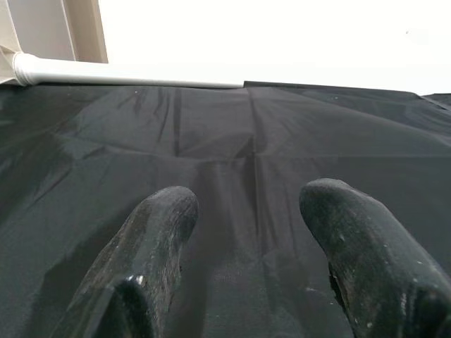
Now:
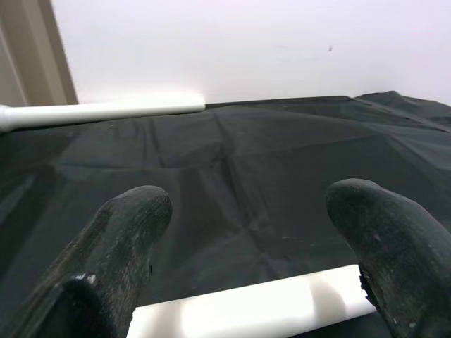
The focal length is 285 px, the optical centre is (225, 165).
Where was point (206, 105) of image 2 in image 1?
[245, 82]
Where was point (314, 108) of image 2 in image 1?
[373, 105]
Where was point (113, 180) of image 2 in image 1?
[117, 163]
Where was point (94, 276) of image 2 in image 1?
on the gripper
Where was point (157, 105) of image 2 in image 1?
[190, 76]
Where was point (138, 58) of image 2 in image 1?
[175, 19]
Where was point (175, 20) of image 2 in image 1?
out of view
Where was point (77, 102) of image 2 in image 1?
[107, 61]
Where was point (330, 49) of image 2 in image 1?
[409, 33]
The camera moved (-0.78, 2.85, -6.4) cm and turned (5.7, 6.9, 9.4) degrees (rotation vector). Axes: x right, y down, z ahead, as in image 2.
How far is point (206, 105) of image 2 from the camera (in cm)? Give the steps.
Same point in image 1: (245, 82)
Lens distortion: small
Without the rotation = (245, 82) rotated by (-5.7, -6.9, -9.4) degrees = (199, 112)
Parallax in x = 199 - 206 = -7 px, too small to triangulate
Depth ≈ 56.9 cm
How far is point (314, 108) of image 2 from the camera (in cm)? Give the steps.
Same point in image 1: (373, 105)
Lens distortion: small
Without the rotation = (373, 105) rotated by (-5.7, -6.9, -9.4) degrees = (321, 117)
Parallax in y = 117 - 108 = 9 px, too small to triangulate
Depth ≈ 55.5 cm
